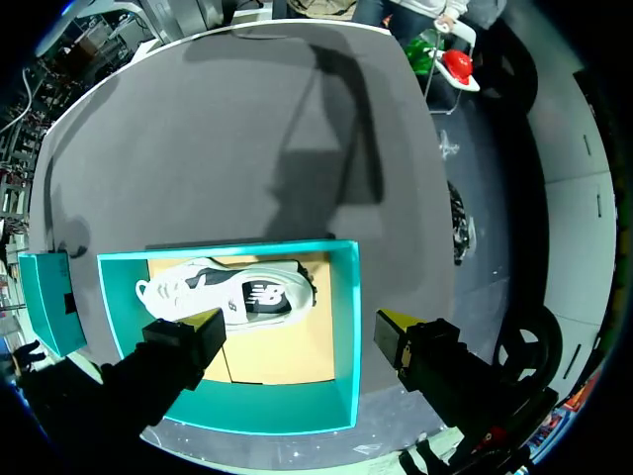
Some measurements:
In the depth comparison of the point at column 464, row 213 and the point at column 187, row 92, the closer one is the point at column 187, row 92.
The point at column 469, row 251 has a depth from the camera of 127.6cm.
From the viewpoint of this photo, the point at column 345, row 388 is 26.2cm away.
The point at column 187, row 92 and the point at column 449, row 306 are 78.0cm apart.
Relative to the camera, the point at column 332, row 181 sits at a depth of 36.1cm.
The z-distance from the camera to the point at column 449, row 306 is 38.6cm.
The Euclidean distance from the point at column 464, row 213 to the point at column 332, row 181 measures 145.2cm.
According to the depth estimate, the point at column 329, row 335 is 35.4cm from the camera.
